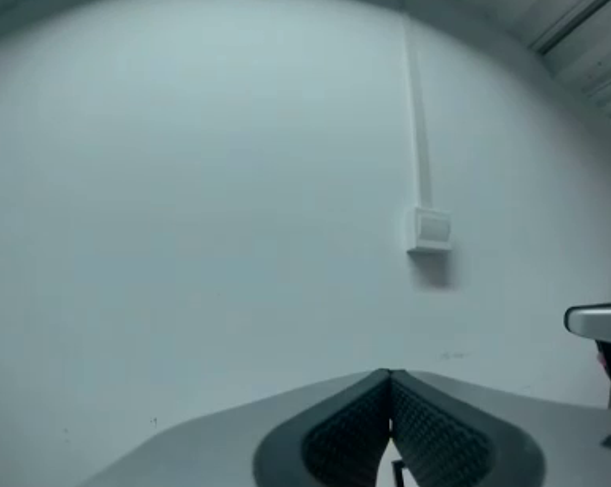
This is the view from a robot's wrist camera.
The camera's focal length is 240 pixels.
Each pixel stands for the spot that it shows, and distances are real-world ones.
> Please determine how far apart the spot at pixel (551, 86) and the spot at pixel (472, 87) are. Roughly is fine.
78 centimetres
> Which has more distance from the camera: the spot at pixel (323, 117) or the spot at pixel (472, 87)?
The spot at pixel (472, 87)
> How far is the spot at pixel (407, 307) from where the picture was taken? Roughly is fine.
42 centimetres
